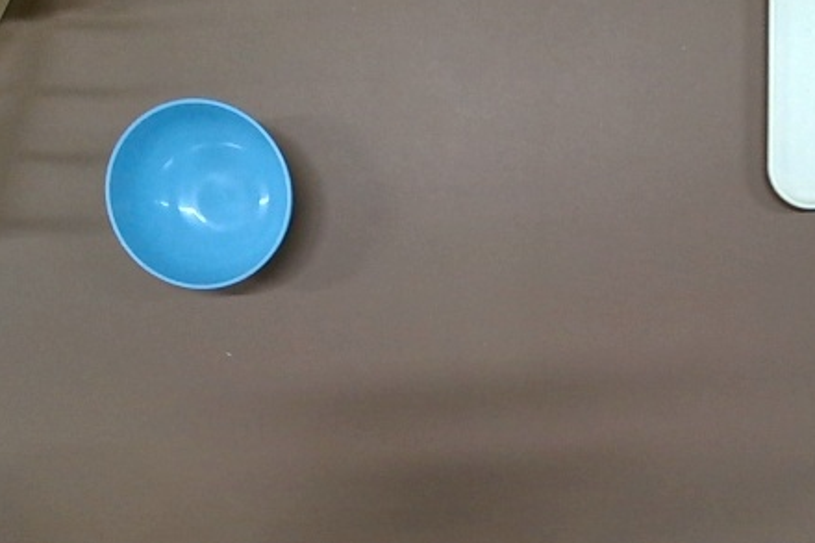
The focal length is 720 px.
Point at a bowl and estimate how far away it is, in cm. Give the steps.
Location: (199, 182)
Opposite edges: (199, 99), (199, 288)
Span in the image = 288 − 99 = 189 px
Physical span ≈ 13.5 cm
Distance from the camera = focal length × physical span / span in the image = 720 × 13.5 / 189 = 51.4 cm
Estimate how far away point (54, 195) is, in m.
0.561
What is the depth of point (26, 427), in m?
0.583
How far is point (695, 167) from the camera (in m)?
0.549
